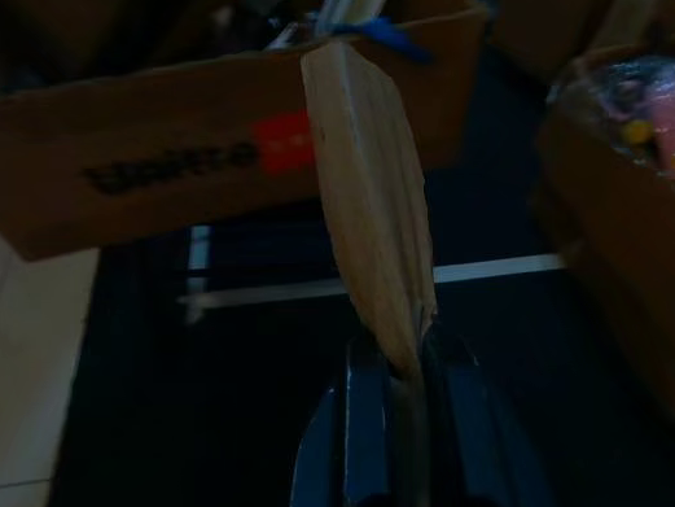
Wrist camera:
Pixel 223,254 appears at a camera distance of one thousand fifteen millimetres.
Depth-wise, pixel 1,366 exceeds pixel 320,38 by four hundred seventy-five millimetres.
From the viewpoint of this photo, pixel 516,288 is nine hundred twenty millimetres away.
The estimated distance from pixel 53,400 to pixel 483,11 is eight hundred thirty-eight millimetres.
